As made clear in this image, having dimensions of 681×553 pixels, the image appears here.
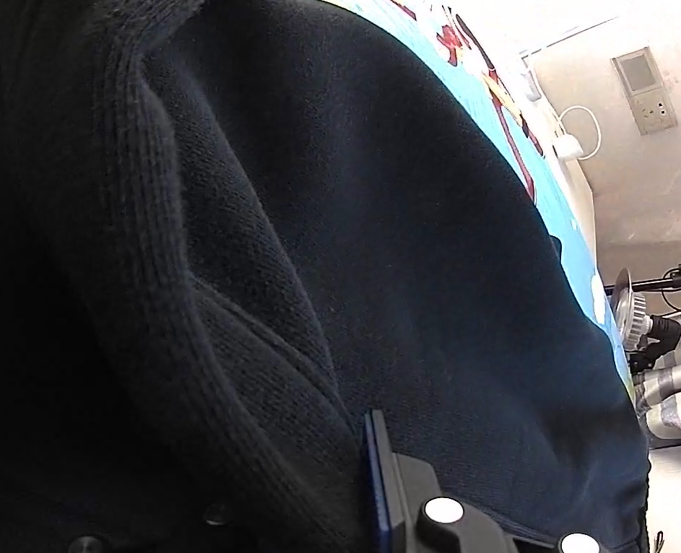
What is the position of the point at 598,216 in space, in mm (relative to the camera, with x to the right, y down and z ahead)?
(569, -145, 864)

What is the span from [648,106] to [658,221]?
10.56 inches

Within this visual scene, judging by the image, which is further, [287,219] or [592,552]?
[287,219]

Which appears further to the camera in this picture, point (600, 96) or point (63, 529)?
point (600, 96)

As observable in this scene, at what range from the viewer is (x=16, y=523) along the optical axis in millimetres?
74

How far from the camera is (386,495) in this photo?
2.92 inches

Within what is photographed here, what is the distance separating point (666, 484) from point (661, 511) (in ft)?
0.15

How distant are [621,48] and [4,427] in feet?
3.05

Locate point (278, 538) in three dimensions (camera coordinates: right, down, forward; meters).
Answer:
(-0.011, 0.045, 0.066)

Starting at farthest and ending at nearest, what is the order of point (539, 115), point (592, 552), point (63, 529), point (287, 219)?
1. point (539, 115)
2. point (287, 219)
3. point (63, 529)
4. point (592, 552)

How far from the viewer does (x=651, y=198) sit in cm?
77.3

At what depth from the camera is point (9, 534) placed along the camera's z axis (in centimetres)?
7.1

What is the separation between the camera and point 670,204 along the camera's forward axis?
756 millimetres

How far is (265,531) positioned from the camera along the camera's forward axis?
0.07 metres

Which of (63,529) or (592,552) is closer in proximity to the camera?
(592,552)

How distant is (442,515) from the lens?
6.7 centimetres

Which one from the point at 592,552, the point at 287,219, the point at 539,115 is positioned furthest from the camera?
the point at 539,115

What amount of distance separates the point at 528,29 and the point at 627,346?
60.6 cm

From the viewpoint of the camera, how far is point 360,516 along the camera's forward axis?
7.7 centimetres

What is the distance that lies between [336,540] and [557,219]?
459 mm

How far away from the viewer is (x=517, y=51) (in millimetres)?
664

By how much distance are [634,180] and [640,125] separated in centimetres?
12.6

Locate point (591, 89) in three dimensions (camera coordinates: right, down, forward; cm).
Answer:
(47.7, -37.0, 70.4)
